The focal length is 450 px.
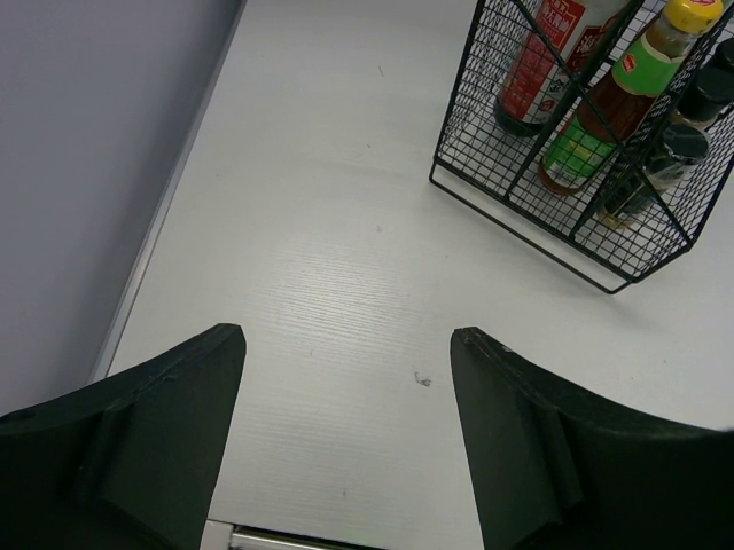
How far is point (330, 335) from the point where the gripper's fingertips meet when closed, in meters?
0.275

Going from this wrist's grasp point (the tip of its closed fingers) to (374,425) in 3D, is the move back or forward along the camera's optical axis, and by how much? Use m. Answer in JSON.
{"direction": "forward", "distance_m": 0.244}

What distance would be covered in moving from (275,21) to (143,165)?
25.6 centimetres

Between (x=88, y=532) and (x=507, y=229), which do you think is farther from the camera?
(x=507, y=229)

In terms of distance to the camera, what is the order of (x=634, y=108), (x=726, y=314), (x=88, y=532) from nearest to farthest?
1. (x=88, y=532)
2. (x=634, y=108)
3. (x=726, y=314)

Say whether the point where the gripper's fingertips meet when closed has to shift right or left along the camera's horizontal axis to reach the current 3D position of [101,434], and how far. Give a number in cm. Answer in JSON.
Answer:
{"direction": "left", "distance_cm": 3.5}

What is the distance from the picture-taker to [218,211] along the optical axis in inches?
18.39

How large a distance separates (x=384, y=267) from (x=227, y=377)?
1.070 feet

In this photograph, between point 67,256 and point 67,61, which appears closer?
point 67,61

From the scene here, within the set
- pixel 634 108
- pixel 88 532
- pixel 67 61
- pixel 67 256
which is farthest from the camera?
pixel 67 256

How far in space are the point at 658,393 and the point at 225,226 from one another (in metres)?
0.448

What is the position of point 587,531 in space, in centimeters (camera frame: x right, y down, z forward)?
(3.3, 3.6, 6.4)

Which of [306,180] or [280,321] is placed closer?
[280,321]

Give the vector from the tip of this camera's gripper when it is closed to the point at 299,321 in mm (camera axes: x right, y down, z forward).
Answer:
(-53, 20, 276)

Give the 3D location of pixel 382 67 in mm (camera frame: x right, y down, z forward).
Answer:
(25, -265, 549)

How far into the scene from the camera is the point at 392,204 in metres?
0.477

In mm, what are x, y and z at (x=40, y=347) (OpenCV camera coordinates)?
(-286, 58, 394)

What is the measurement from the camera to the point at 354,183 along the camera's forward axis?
1.591ft

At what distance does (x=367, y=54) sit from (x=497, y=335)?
379 millimetres

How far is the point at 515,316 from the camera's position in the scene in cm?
43.4

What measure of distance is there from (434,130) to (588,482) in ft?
1.644

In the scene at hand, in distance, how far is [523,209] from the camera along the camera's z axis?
1.424 ft

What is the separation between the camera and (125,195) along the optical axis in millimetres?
478

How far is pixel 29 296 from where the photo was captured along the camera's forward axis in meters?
0.371

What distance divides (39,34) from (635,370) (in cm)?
57.5

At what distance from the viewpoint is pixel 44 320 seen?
1.287ft

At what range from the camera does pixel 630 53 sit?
0.319m
